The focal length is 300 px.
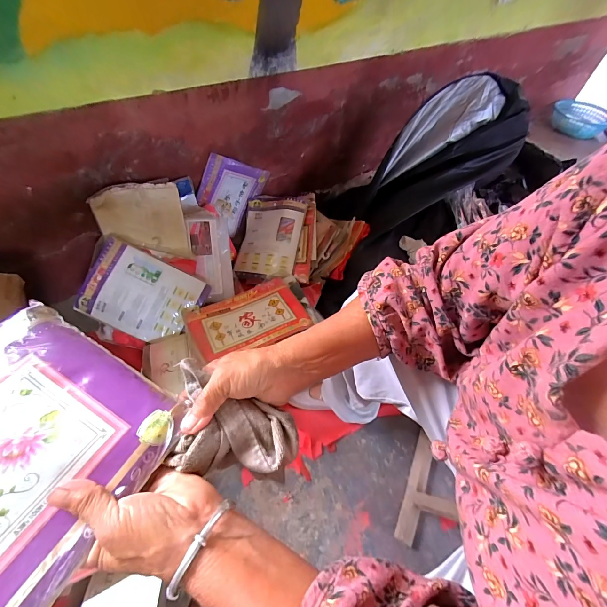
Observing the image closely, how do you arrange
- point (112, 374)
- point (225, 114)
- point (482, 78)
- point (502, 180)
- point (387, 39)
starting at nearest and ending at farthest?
point (112, 374), point (225, 114), point (482, 78), point (387, 39), point (502, 180)

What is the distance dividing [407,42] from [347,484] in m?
1.356

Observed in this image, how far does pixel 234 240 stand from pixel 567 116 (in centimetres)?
247.0

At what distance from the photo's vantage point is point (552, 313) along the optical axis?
21.2cm

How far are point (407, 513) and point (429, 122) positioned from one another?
100.1 centimetres

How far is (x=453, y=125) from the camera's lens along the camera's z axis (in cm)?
85.8

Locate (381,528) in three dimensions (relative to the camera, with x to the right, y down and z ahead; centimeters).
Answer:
(15.5, 45.3, 63.7)

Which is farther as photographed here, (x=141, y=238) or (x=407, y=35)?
(x=407, y=35)

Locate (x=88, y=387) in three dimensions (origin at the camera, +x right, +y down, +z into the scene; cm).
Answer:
(-18.7, 7.2, 26.1)

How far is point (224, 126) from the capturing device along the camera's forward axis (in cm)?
76.1

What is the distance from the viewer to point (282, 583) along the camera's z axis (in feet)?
0.674

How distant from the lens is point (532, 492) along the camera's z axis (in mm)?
170

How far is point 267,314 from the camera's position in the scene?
2.541 ft

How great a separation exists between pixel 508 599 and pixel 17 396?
0.374 meters

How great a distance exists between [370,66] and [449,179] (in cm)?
46.9

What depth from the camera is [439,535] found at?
0.637 meters

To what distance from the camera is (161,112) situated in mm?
658

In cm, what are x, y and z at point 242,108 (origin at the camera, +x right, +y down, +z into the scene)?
(-15.9, -50.5, 75.4)

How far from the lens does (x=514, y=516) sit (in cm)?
19.5

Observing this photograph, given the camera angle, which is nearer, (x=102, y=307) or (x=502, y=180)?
(x=102, y=307)

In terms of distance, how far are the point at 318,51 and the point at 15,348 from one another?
3.143ft

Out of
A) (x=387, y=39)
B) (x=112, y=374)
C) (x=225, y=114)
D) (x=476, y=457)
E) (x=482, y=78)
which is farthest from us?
(x=387, y=39)

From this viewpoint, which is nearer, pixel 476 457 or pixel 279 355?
pixel 476 457
